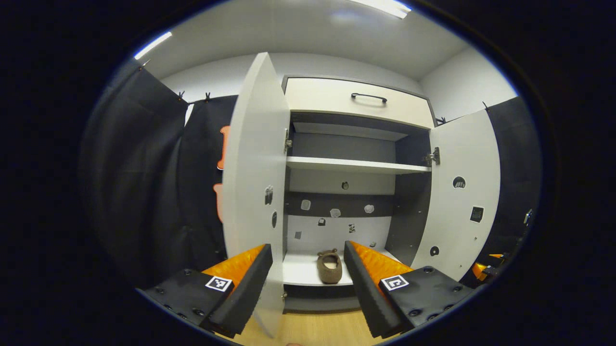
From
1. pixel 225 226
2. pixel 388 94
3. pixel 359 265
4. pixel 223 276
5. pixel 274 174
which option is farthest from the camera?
pixel 388 94

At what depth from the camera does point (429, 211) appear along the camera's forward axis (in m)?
0.386

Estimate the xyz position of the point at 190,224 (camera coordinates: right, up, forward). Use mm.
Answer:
(-752, -371, 732)

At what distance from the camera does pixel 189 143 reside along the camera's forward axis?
797 millimetres

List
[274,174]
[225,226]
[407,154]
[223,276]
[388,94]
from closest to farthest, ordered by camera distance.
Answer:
[223,276] → [225,226] → [274,174] → [388,94] → [407,154]

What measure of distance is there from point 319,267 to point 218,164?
32.22 inches

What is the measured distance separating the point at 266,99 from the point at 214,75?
1451mm

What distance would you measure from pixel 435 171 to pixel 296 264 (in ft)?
2.098

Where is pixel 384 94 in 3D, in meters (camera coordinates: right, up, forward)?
(0.264, 0.306, 0.410)

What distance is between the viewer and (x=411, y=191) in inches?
20.36

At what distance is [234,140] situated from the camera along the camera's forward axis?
14.9cm

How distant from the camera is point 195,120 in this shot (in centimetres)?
82.8

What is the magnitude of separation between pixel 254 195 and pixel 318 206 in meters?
0.506

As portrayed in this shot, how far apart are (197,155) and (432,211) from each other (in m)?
1.241

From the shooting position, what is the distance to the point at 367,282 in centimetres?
6.9

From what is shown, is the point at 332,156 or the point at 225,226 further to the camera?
the point at 332,156

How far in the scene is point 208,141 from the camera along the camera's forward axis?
0.834 m

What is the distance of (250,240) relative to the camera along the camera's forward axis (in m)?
0.175

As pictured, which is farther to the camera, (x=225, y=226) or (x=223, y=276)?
(x=225, y=226)

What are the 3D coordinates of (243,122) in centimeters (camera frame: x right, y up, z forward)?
(-7.0, 6.5, 15.2)

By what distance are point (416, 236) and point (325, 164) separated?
1.510 feet

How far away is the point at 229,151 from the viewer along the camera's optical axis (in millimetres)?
148

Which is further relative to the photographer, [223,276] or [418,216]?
[418,216]
